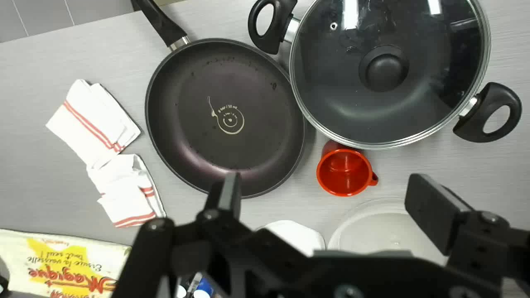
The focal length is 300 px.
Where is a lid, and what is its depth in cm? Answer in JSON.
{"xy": [331, 82], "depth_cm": 47.0}
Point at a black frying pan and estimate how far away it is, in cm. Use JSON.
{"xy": [232, 120], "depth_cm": 61.6}
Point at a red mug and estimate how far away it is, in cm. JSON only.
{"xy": [344, 174], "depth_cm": 60.1}
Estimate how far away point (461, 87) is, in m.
0.410
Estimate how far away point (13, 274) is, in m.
0.993
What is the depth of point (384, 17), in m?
0.390
